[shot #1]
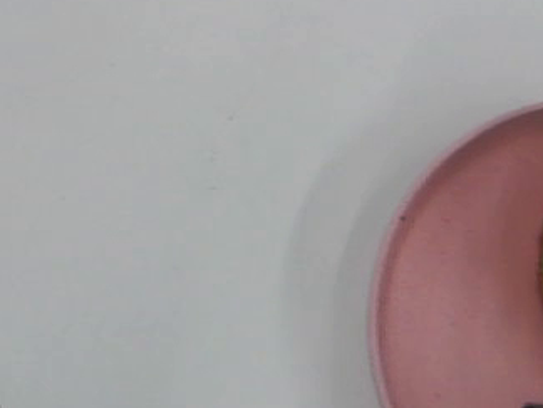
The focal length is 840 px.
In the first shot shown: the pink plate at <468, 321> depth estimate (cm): 33.7
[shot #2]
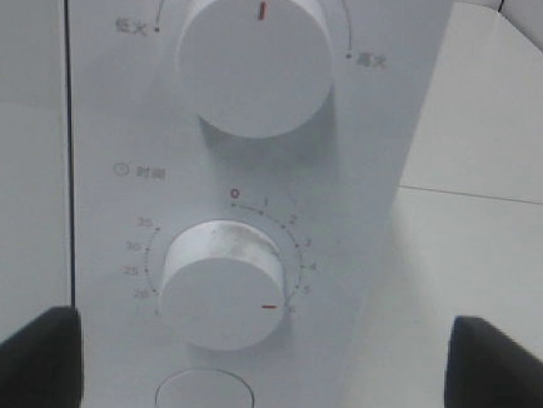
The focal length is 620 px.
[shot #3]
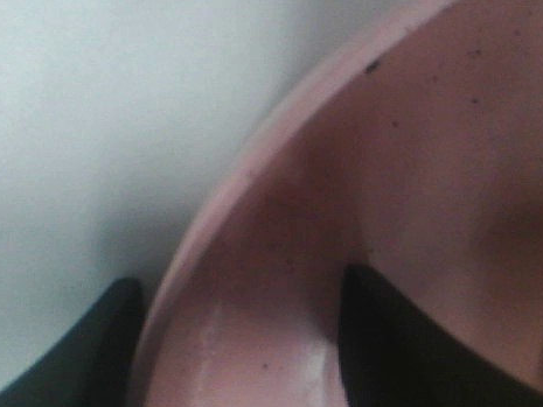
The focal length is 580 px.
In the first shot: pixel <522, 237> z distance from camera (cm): 35.2
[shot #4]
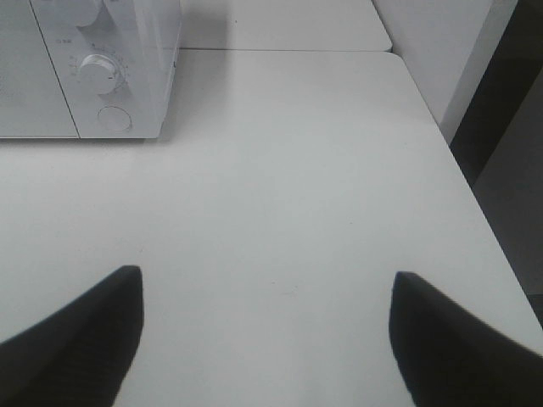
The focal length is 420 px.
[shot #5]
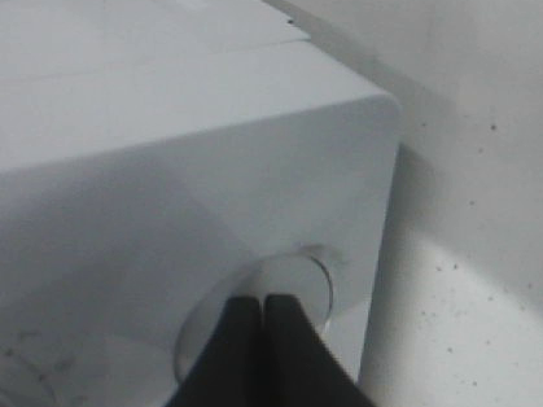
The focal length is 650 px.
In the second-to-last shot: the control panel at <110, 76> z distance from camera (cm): 42.2
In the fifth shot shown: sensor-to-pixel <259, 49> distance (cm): 13.2
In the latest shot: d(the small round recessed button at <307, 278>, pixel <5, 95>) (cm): 6.1
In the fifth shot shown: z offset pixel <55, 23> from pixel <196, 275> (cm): 2.5
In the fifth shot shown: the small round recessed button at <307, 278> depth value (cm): 12.1
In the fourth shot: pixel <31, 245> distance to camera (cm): 40.7
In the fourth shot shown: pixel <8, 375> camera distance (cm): 6.3
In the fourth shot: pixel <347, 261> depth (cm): 40.6
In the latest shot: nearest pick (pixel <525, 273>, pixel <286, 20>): pixel <525, 273>
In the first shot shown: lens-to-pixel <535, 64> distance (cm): 39.0
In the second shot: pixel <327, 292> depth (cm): 19.8
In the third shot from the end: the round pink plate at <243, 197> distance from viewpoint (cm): 9.6
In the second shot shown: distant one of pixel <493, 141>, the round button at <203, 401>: pixel <493, 141>
